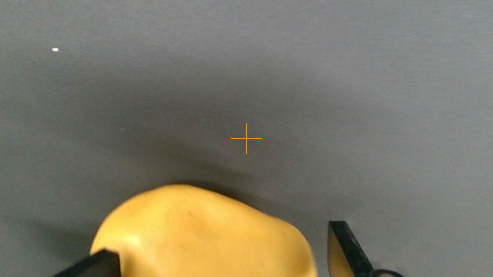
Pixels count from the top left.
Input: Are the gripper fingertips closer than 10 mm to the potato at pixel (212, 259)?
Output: nope
